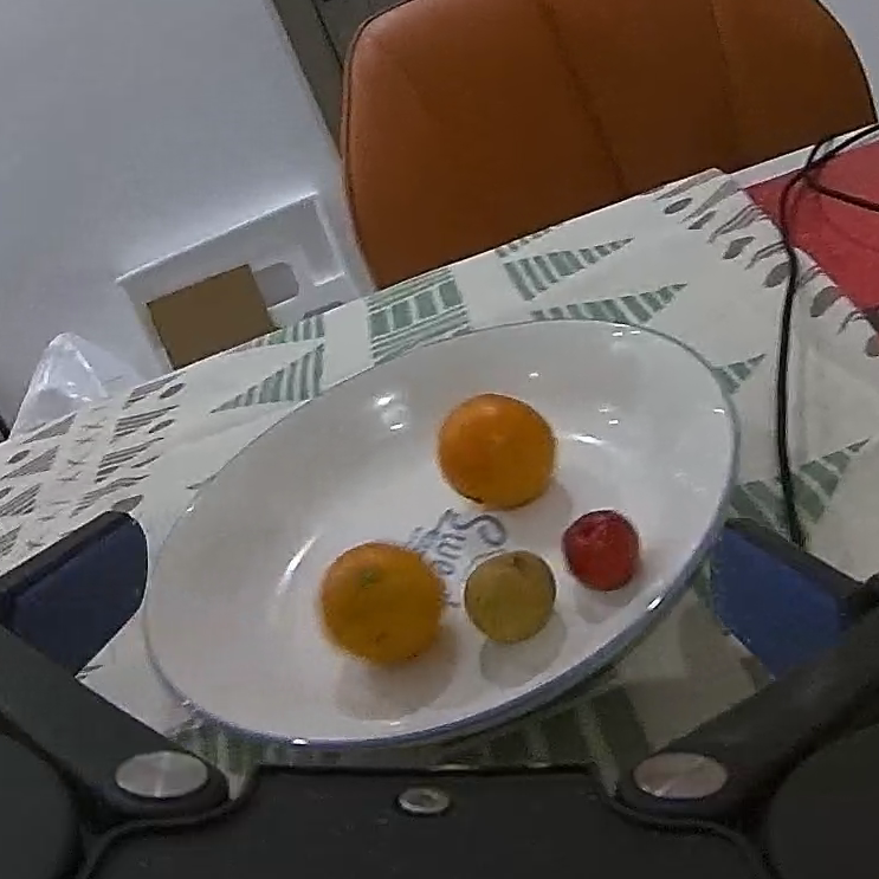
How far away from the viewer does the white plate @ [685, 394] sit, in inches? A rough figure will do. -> 11 in
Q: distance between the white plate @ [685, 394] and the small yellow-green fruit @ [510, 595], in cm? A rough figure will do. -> 9 cm
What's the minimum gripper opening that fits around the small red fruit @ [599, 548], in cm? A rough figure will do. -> 2 cm
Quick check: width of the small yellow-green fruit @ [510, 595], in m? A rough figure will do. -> 0.03 m
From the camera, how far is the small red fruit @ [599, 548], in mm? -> 251 mm
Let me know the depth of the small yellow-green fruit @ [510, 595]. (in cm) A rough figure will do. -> 25 cm
